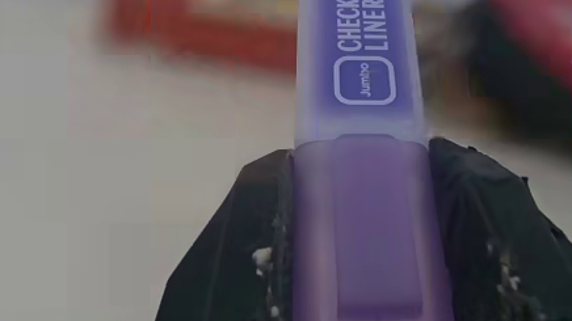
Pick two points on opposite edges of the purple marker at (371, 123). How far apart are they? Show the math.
Physical size ≈ 2.4 cm
Edges: (298, 123), (424, 123)
Size in pixels = 424 - 298 = 126 px
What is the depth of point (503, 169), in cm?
8.3
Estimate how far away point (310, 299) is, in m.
0.077
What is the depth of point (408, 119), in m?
0.098
